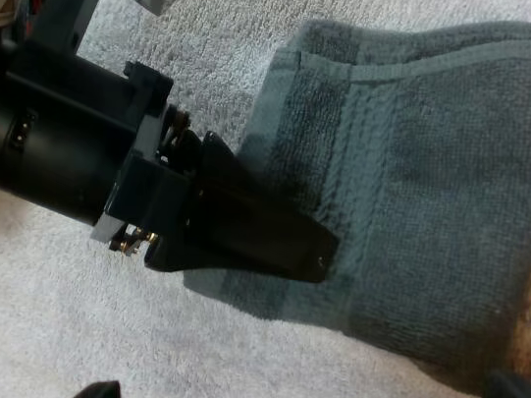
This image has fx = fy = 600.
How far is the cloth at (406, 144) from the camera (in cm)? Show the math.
Actual size ≈ 15.4 cm
Endpoints: (341, 330), (447, 29)
Size in the image = √((447 − 341)² + (330 − 29)²) = 319 px
Distance = focal length × actual size / size in the image = 600 × 15.4 / 319 = 29.0 cm
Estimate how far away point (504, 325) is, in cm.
26.1
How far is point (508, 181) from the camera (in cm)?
26.9
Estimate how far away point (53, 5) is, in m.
0.201
